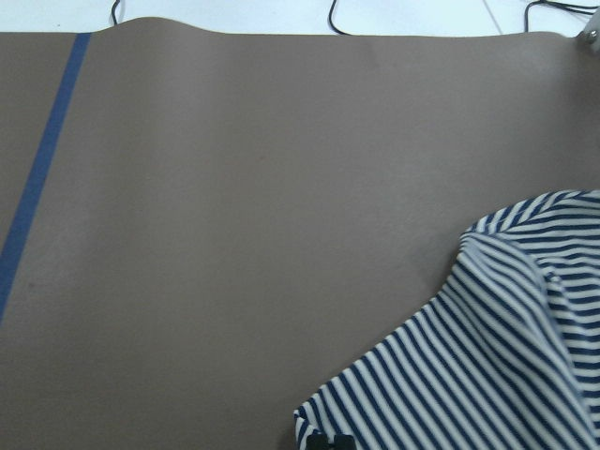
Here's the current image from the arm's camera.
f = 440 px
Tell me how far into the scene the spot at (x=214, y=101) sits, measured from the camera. 27.6 centimetres
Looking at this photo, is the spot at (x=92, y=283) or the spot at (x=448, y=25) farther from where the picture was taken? the spot at (x=448, y=25)
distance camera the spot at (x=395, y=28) 51.8 centimetres
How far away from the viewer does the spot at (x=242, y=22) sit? 50.2 centimetres
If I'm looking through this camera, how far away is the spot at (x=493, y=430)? 18.0 centimetres
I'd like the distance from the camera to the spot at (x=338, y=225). 23.2 centimetres
